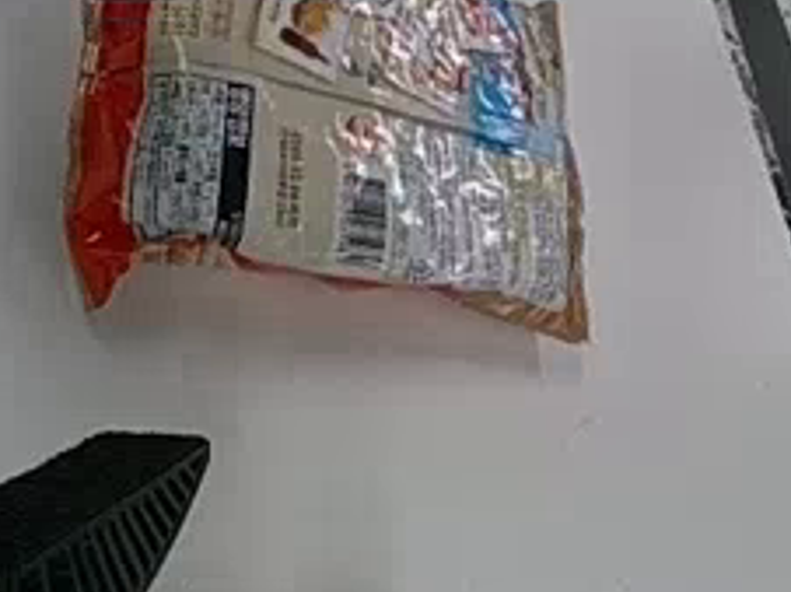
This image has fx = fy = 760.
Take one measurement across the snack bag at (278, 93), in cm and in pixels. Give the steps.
Real size: about 18.9 cm
Edge pixels: (78, 80), (560, 112)
Size in pixels = sqrt((560 - 78)^2 + (112 - 80)^2) = 483 px
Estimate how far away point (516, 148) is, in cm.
31.5
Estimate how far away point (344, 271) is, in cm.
25.7
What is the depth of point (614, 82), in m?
0.476
